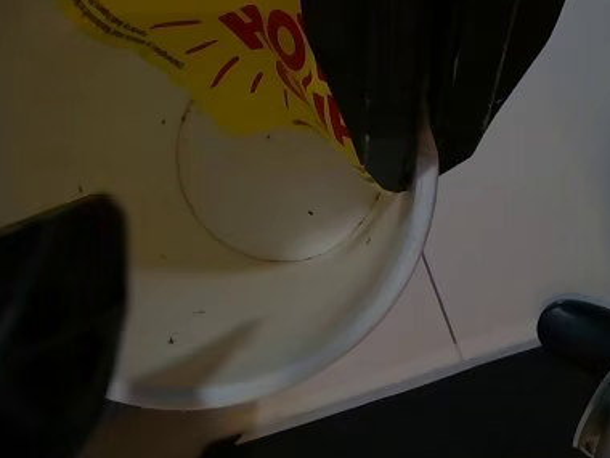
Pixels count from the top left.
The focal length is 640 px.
what depth is the spot at pixel (x=105, y=63) at
It's 14.7 cm away.
Say which is nearer to the lens: the spot at pixel (x=331, y=180) or the spot at pixel (x=169, y=381).
The spot at pixel (x=169, y=381), by the look of it.
distance from camera to the spot at pixel (x=557, y=201)?
About 69.7 cm.
Please report the distance between the lens and the spot at pixel (x=492, y=298).
Its depth is about 72.4 cm.
